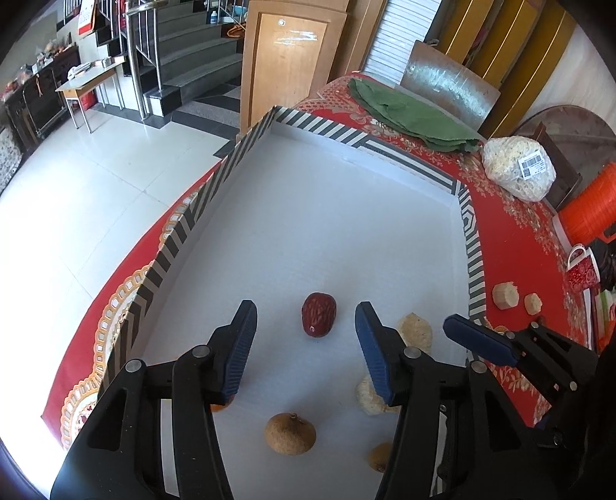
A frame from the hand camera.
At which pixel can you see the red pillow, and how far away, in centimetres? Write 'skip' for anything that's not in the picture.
skip
Find the white tray. Give the pixel, then the depth in centimetres. Write 'skip' for anything that's not in the picture.
(308, 215), 19.2 centimeters
What's the actual width across the red date? (in centimetres)
Write 'skip' for anything that's not in the picture.
~2.2 centimeters
